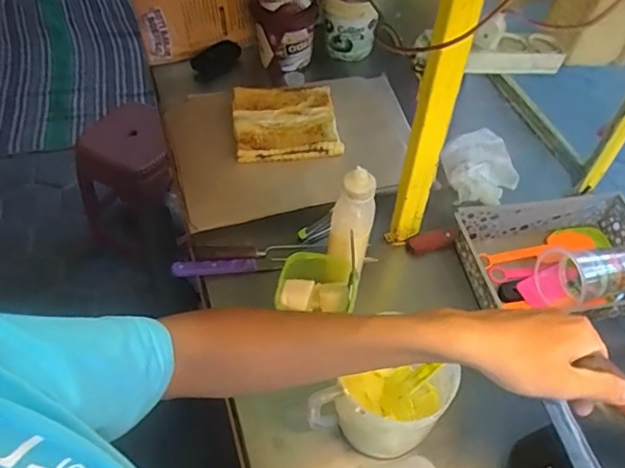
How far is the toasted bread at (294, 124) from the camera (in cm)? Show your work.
Edges: (232, 125), (337, 125)
True size ≈ 17.9 cm
Apparent size = 337 − 232 = 105 px
Focal length ≈ 530 px
Distance = focal length × true size ÷ apparent size = 530 × 17.9 ÷ 105 = 90.4 cm
